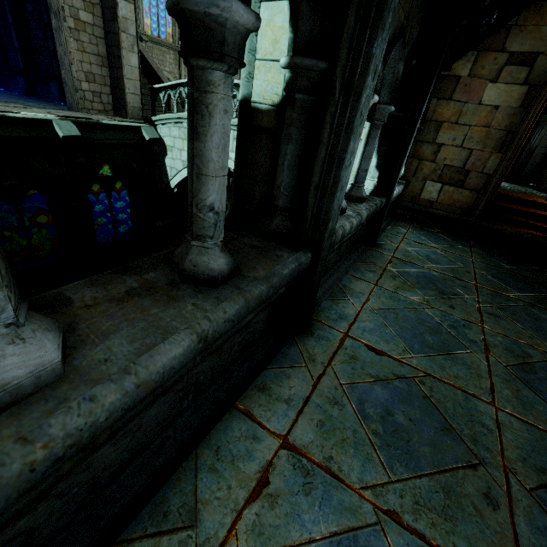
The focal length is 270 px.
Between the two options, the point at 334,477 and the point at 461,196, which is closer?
the point at 334,477

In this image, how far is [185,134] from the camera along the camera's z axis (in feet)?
37.0

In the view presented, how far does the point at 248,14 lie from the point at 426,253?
5419 mm

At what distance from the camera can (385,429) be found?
204 cm

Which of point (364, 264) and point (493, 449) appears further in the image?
point (364, 264)

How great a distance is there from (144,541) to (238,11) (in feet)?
7.75

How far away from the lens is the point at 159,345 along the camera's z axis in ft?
3.81

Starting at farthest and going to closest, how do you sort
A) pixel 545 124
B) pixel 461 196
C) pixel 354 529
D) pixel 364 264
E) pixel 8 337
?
1. pixel 545 124
2. pixel 461 196
3. pixel 364 264
4. pixel 354 529
5. pixel 8 337

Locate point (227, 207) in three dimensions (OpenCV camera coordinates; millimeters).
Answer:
(-2774, -4019, 16594)

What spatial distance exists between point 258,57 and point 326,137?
2.66 feet

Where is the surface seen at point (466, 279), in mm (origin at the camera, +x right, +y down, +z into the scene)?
(3278, 95, 4652)

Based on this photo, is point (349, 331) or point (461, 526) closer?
point (461, 526)

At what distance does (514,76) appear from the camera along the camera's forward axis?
5.83 metres

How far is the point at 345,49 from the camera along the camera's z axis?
1.65m

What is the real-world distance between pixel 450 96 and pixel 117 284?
325 inches

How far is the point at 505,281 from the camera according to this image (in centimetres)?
482

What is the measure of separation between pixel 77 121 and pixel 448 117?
450 inches

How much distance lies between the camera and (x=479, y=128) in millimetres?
6410

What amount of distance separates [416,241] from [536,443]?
452 cm

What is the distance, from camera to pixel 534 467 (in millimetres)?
1954

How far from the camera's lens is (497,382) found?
2.64 metres

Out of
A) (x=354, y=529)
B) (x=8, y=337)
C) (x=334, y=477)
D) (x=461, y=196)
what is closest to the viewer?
(x=8, y=337)

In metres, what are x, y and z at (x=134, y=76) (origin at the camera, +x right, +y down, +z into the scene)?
(-6.15, -8.72, 12.11)
